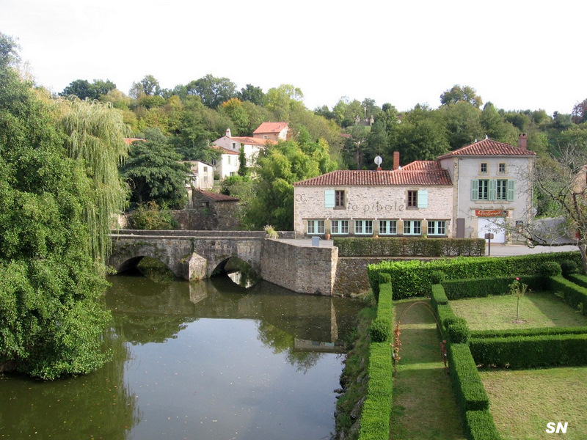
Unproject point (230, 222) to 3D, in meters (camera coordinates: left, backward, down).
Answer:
(5.53, -43.59, 0.23)

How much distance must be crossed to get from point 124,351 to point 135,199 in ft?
77.5

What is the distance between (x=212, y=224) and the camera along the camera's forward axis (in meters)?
43.2

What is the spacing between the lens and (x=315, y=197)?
31.0 meters

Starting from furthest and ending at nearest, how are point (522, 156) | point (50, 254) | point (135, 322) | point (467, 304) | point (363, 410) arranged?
point (522, 156), point (135, 322), point (467, 304), point (50, 254), point (363, 410)

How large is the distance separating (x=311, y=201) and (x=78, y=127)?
1407 cm

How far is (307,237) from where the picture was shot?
103 feet

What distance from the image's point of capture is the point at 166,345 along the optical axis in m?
19.8

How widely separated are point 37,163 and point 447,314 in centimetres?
1338

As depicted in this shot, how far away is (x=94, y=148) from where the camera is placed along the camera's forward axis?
2338 cm

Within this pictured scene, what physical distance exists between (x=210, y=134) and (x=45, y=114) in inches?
1622

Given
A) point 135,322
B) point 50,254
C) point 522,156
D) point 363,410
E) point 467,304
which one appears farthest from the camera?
point 522,156

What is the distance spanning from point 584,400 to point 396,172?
2179 centimetres

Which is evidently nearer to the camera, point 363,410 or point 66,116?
point 363,410

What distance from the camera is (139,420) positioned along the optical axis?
1351 centimetres

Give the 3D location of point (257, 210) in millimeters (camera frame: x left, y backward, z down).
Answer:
(2578, -35094, -703)

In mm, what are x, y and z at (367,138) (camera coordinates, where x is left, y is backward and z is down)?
(-9189, -61625, -10195)

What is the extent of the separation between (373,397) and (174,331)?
45.2ft

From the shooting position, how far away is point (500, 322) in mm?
16547

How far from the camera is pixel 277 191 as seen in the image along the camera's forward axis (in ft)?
110

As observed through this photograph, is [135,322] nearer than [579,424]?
No

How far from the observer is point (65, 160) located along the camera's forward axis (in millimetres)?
16250

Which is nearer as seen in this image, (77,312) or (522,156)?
(77,312)
